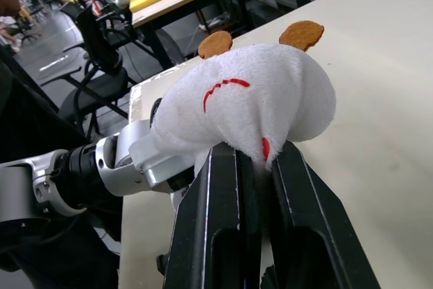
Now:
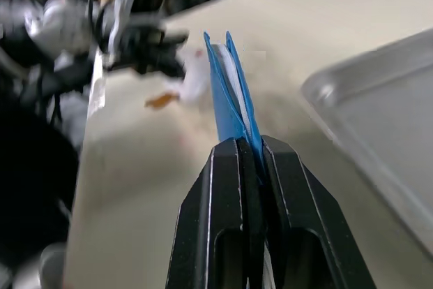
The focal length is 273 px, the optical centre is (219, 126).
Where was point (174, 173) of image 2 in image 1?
out of view
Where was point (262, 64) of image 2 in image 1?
[349, 142]
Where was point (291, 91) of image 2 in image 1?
[409, 209]
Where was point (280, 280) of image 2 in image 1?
on the gripper
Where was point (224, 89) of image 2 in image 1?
moved
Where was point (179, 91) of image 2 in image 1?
hidden
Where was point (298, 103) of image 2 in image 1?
[428, 240]
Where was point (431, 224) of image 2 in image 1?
out of view
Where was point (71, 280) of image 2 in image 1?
out of view
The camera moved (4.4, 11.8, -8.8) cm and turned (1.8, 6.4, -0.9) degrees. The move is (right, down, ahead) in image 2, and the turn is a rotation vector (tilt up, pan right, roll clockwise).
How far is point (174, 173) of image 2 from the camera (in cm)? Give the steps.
Match in image 1: out of view, so can't triangulate
Depth: about 27.1 cm
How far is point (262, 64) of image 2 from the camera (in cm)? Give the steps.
Match in image 1: (349, 142)
Lens distortion: small
Corrected for the turn = (349, 142) rotated by (-1.8, -6.4, 0.9) degrees = (313, 151)
Parallax in y = 151 - 64 = 87 px
Pixels from centre = 151 - 126 = 25 px
Depth = (focal length * move down - pixels from centre * move ahead) / parallax = (273 * 11.8 - 25 * (-8.8)) / 87 = (3221.4 - (-220)) / 87 = 3441.4 / 87 = 39.6 cm
